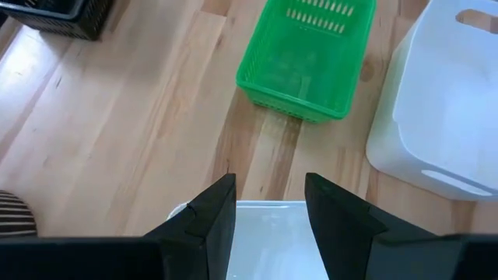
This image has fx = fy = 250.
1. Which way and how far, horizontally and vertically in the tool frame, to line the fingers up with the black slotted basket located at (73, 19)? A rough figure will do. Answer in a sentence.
The sideways and vertical offset from the gripper's axis to the black slotted basket located at (73, 19) is 0.21 m left and 0.09 m up.
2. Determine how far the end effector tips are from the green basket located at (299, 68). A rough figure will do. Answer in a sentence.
The gap from the gripper tips to the green basket located at (299, 68) is around 0.24 m.
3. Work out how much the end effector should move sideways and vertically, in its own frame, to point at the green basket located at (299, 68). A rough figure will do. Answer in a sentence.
Aligning the claw with the green basket located at (299, 68) in the tool frame takes 0.05 m right and 0.03 m up.
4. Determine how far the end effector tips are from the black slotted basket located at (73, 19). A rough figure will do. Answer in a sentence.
The gap from the gripper tips to the black slotted basket located at (73, 19) is around 0.30 m.
